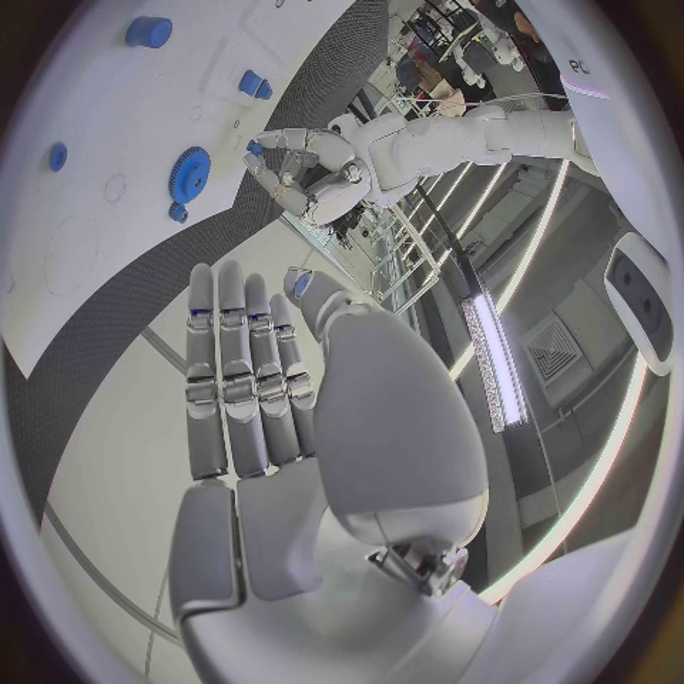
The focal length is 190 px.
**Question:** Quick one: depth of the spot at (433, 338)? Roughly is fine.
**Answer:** 201 centimeters

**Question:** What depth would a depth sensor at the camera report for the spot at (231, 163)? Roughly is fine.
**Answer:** 23 centimeters

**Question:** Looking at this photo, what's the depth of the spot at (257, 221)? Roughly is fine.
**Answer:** 53 centimeters

